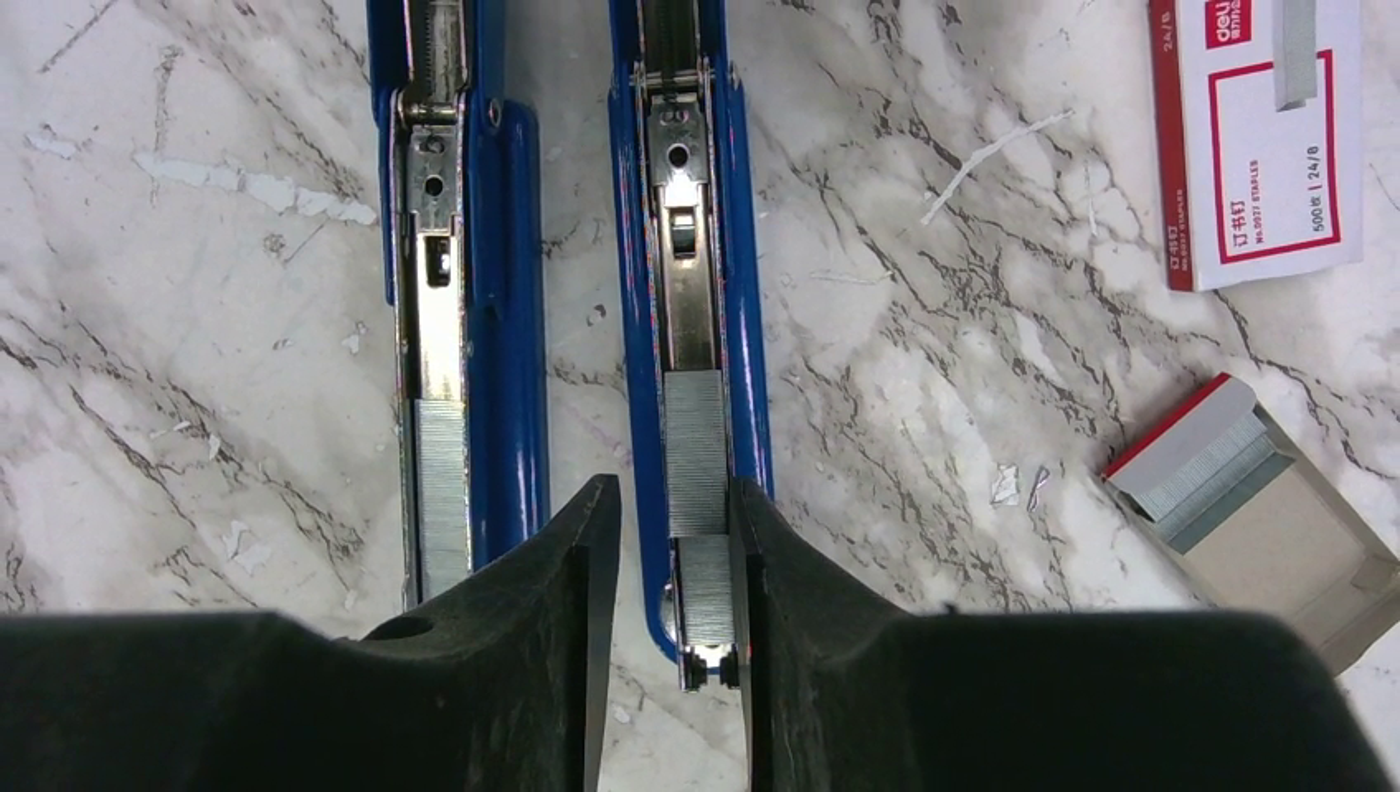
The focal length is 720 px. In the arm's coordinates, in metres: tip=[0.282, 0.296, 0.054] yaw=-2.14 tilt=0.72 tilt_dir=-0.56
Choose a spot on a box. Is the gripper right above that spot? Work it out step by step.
Box: pixel (1257, 58)
Where the gripper would land: (681, 473)
Error right in the image ≈ 0.128 m
Error up in the image ≈ 0.091 m
Image right, in the arm's axes = (cos(yaw), sin(yaw)) = (cos(-2.14), sin(-2.14)) = (-0.539, -0.842)
Image up, in the arm's axes = (-sin(yaw), cos(yaw)) = (0.842, -0.539)
Move = error right × image right + error up × image up = 0.128 × (-0.539, -0.842) + 0.091 × (0.842, -0.539) = (0.008, -0.157) m
New position = tip + move = (0.282, 0.296) + (0.008, -0.157) = (0.290, 0.139) m
Length of the move = √(0.008² + (-0.157)²) = 0.157 m
Lined up (within 0.02 m)? 0.157 ≥ 0.02, so no
